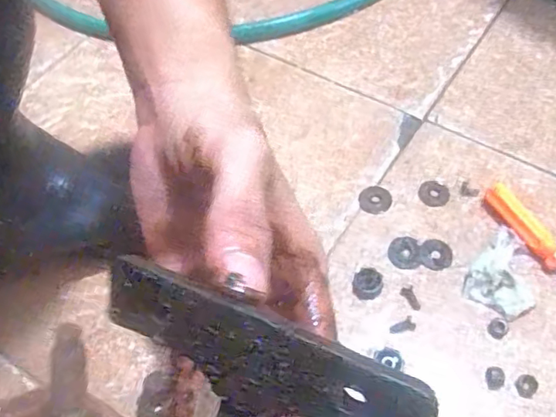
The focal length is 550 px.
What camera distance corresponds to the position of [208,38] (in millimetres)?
233

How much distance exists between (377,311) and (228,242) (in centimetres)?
31.4

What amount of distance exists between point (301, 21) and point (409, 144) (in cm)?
20.8

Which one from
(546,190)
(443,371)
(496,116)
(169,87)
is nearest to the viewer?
(169,87)

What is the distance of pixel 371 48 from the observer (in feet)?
2.016

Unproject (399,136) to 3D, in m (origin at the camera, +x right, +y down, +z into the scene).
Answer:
(0.120, -0.072, 0.549)

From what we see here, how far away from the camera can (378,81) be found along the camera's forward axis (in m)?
0.588

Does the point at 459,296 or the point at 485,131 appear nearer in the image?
the point at 459,296

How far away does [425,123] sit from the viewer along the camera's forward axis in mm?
557

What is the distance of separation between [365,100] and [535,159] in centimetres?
17.5

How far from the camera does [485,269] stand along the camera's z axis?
1.456ft

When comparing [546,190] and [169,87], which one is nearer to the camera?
[169,87]

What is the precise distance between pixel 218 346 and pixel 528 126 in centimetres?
48.4

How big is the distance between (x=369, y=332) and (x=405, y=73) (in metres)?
0.291

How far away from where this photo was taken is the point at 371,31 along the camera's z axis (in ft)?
2.064

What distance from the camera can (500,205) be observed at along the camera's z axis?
0.478 meters

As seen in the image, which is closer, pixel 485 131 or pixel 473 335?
pixel 473 335

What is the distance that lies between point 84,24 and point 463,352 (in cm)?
55.7

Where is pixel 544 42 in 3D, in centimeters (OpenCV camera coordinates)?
(29.1, -18.2, 60.5)

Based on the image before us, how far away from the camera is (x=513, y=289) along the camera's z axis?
440 millimetres

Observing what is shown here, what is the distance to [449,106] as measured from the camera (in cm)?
56.3

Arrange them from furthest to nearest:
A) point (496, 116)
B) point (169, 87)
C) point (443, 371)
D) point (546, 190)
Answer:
point (496, 116) > point (546, 190) > point (443, 371) > point (169, 87)

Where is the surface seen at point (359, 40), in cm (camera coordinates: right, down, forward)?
(9.1, -18.8, 62.1)
